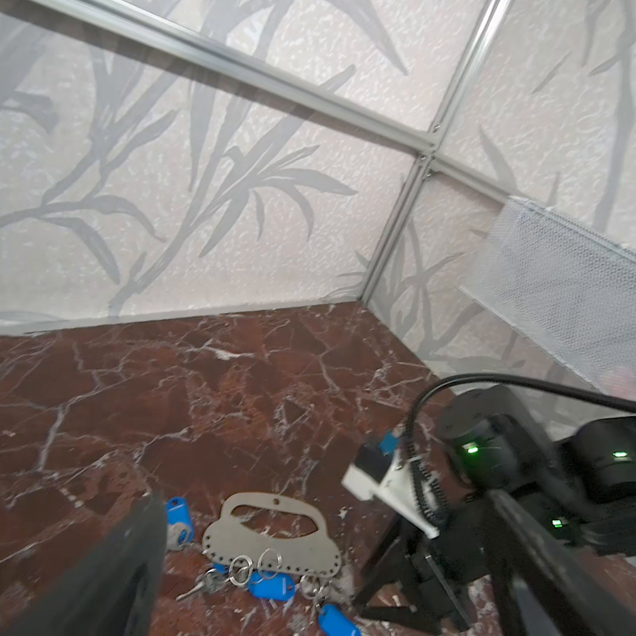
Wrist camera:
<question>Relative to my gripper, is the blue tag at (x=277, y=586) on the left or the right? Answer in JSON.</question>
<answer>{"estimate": "left"}</answer>
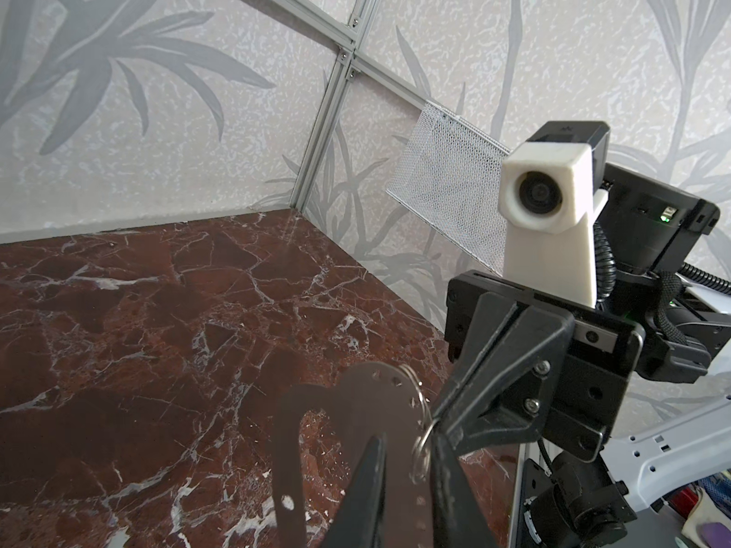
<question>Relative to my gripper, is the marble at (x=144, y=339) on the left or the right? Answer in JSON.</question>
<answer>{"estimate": "left"}</answer>
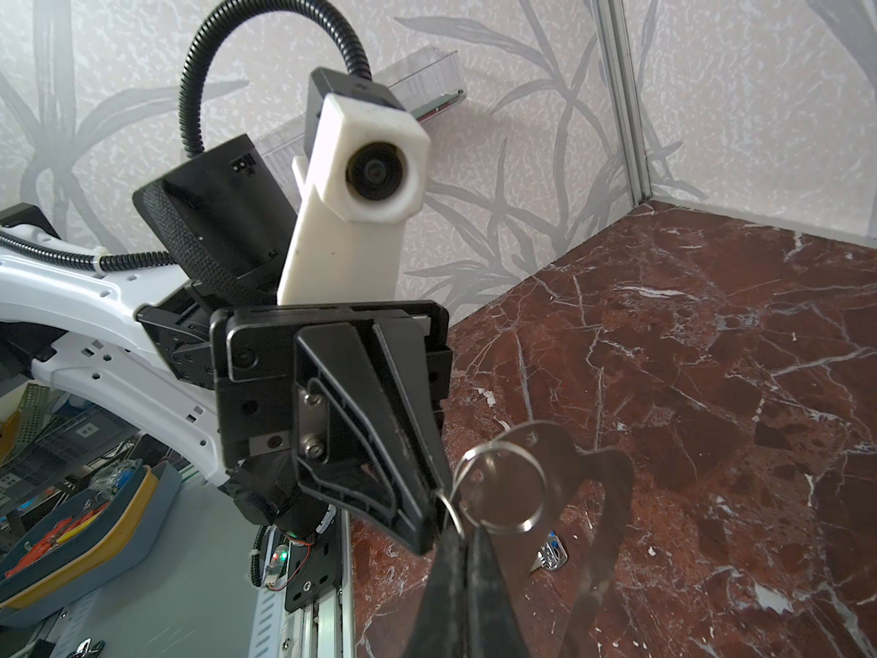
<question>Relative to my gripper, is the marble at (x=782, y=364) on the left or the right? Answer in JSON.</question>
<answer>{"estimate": "right"}</answer>
